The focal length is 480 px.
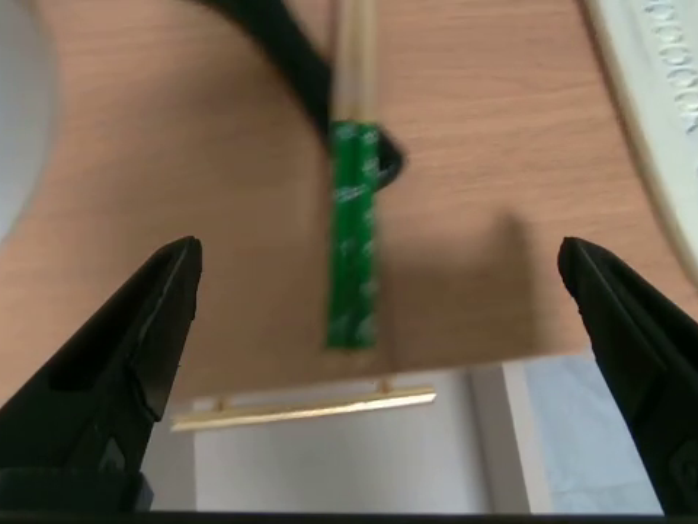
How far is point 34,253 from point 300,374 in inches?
4.41

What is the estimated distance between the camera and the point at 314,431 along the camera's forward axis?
21.50 inches

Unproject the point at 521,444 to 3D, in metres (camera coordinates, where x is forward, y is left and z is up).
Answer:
(0.409, -0.149, -0.159)

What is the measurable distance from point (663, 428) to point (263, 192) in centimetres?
15.1

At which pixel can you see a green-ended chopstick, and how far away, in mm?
(354, 160), 177 mm

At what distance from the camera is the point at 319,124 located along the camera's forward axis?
0.19m

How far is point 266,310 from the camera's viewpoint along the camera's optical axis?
0.18 m

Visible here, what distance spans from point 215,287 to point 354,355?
5.8 centimetres

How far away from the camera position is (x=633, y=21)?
19.5cm

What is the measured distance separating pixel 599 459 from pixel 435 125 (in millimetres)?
866

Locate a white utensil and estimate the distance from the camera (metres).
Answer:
(684, 131), 0.179 metres

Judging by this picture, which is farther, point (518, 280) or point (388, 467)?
point (388, 467)

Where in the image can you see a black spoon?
(285,58)

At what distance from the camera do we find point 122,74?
198mm

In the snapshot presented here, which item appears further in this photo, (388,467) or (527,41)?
(388,467)

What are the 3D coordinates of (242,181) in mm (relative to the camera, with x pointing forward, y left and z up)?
(193, 44, 33)

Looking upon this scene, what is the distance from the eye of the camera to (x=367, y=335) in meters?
0.16

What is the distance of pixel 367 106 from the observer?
190 millimetres

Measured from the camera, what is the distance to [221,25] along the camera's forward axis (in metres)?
0.20

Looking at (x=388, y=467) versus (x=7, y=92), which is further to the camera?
(x=388, y=467)
